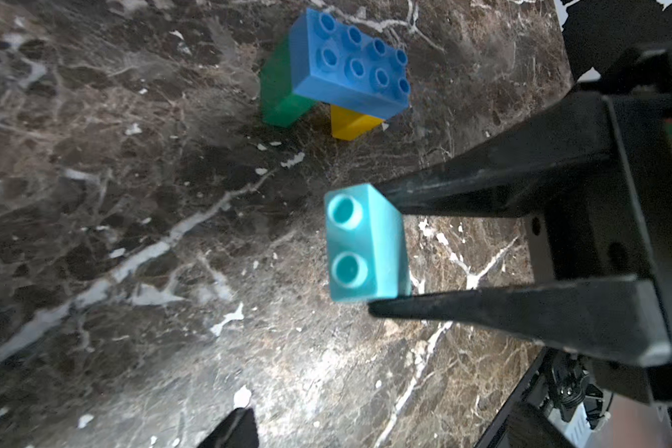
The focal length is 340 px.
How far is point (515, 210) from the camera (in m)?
0.15
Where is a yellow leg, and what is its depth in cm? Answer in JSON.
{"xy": [348, 122], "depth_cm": 21.2}
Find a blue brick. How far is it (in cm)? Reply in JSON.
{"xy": [348, 70], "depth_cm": 16.3}
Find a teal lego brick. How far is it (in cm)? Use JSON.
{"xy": [285, 106], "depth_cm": 17.9}
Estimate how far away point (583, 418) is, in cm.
40.7
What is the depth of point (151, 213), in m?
0.15
